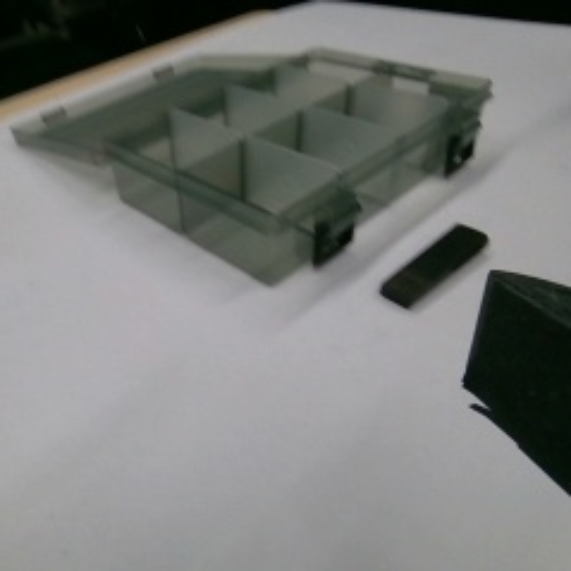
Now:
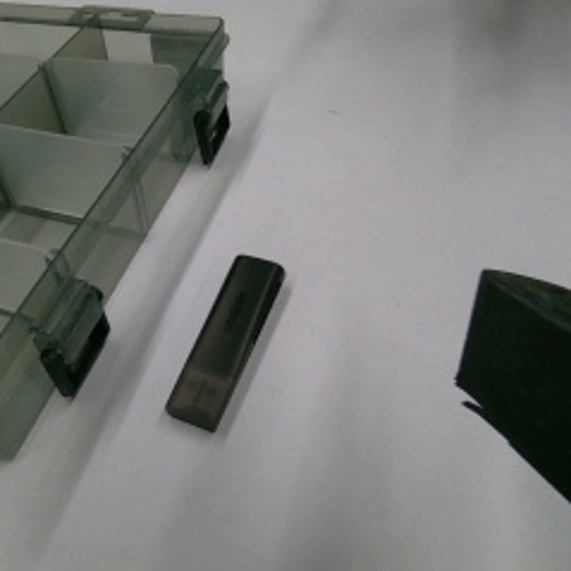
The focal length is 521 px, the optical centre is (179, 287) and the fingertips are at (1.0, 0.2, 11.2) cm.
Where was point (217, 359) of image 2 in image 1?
[426, 270]
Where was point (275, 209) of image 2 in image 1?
[493, 213]
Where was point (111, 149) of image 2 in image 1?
[388, 134]
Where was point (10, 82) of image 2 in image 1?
[324, 91]
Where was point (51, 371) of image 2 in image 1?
[318, 237]
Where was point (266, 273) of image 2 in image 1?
[475, 239]
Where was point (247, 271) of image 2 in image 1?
[461, 235]
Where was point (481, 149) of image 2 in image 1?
out of view
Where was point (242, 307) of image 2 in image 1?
[451, 250]
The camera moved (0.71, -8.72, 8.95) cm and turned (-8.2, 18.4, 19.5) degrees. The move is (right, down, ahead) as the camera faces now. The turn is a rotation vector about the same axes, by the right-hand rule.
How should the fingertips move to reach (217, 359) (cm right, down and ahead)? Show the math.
Match in image 1: (426, 270)
Lens distortion: small
Corrected for the turn = (426, 270) rotated by (8.2, -18.4, -19.5) degrees = (218, 150)
Disparity in y = 150 - 359 = -209 px
Pixels from centre = 150 - 287 = -137 px
Depth = (focal length * move down - pixels from centre * move ahead) / disparity = (521 * (-8.72) - (-137) * 8.95) / (-209) = (-4543.12 - (-1226.15)) / (-209) = -3316.97 / (-209) = 15.9 cm
Right of the camera = (x - centre x) * depth / focal length = (217 - 179) * 15.9 / 521 = 1.2 cm
Down from the camera = (y - centre y) * depth / focal length = (359 - 287) * 15.9 / 521 = 2.2 cm
From the fingertips = (right, down, depth) - fingertips = (1.2, 2.2, 15.9) - (1.0, 0.2, 11.2) = (0.2, 2.0, 4.7) cm
Between the fingers? no
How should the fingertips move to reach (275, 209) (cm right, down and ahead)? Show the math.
Match in image 1: (493, 213)
Lens distortion: small
Corrected for the turn = (493, 213) rotated by (8.2, -18.4, -19.5) degrees = (257, 82)
Disparity in y = 82 - 209 = -127 px
Pixels from centre = 82 - 287 = -205 px
Depth = (focal length * move down - pixels from centre * move ahead) / disparity = (521 * (-8.72) - (-205) * 8.95) / (-127) = (-4543.12 - (-1834.75)) / (-127) = -2708.37 / (-127) = 21.3 cm
Right of the camera = (x - centre x) * depth / focal length = (275 - 179) * 21.3 / 521 = 3.9 cm
Down from the camera = (y - centre y) * depth / focal length = (209 - 287) * 21.3 / 521 = -3.2 cm
From the fingertips = (right, down, depth) - fingertips = (3.9, -3.2, 21.3) - (1.0, 0.2, 11.2) = (2.9, -3.4, 10.1) cm
Between the fingers? no
